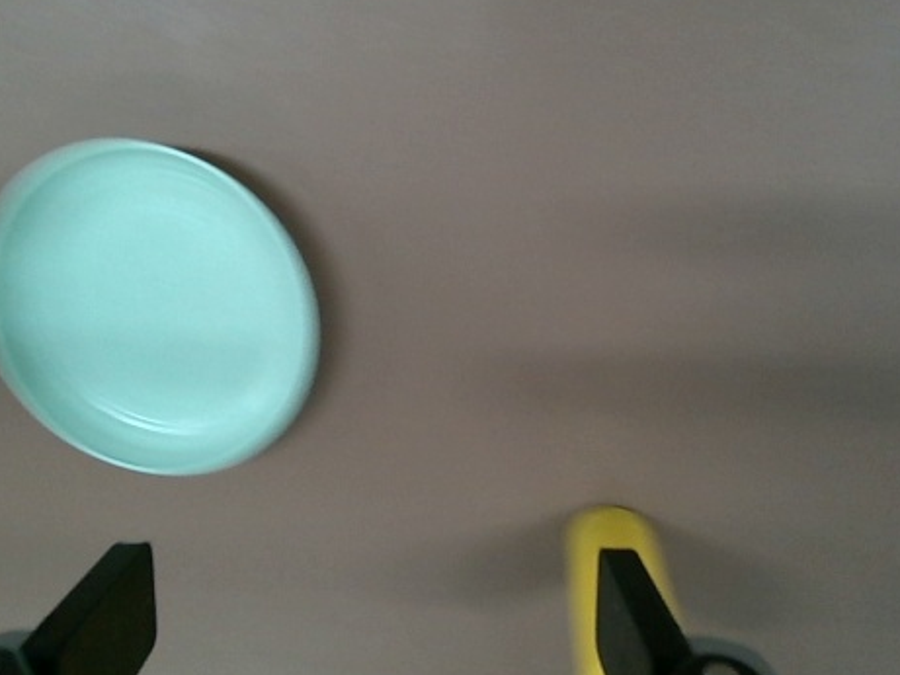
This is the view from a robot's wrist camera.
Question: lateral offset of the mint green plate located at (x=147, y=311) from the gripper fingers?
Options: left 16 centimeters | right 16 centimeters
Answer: left 16 centimeters

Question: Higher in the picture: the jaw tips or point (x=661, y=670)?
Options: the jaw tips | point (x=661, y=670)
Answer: the jaw tips

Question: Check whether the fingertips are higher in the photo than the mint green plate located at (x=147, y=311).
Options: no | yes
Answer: no

